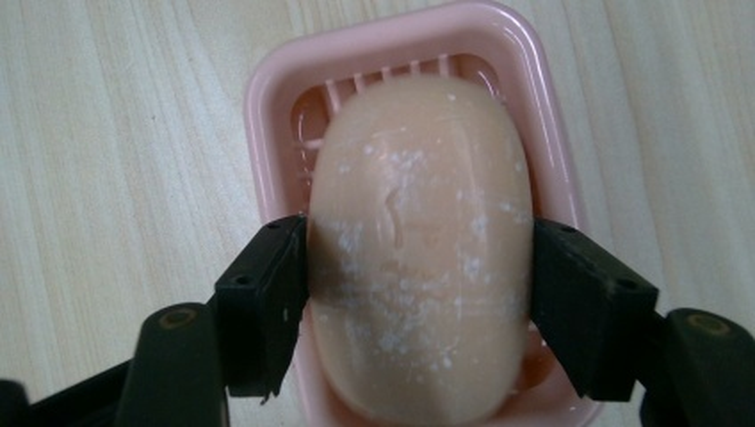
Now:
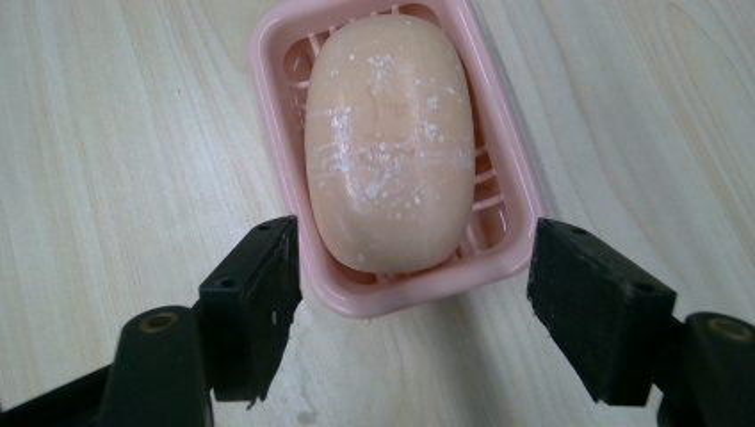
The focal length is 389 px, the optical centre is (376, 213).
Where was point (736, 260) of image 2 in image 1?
out of view
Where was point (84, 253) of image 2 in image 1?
[33, 307]
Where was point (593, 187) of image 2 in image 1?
hidden
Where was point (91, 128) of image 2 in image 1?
[44, 153]
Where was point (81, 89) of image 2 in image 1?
[31, 100]
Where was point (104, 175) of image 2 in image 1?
[59, 214]
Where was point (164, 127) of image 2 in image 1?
[134, 163]
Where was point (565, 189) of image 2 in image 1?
hidden
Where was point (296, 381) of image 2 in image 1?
out of view
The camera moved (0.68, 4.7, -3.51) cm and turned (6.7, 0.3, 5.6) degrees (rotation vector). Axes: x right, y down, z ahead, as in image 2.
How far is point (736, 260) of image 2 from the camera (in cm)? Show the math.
Same point in image 1: out of view, so can't triangulate
Estimated depth: about 15.3 cm
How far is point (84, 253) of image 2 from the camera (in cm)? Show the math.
Same point in image 1: (33, 307)
Lens distortion: small
With the camera's turn undone = (33, 307) rotated by (-6.7, -0.3, -5.6) degrees = (29, 393)
Parallax in y = 393 - 253 = 140 px
Pixels from centre = 393 - 213 = 180 px
Depth = (focal length * move down - pixels from centre * move ahead) / parallax = (389 * 4.7 - 180 * (-3.51)) / 140 = (1828.3 - (-631.8)) / 140 = 2460.1 / 140 = 17.6 cm
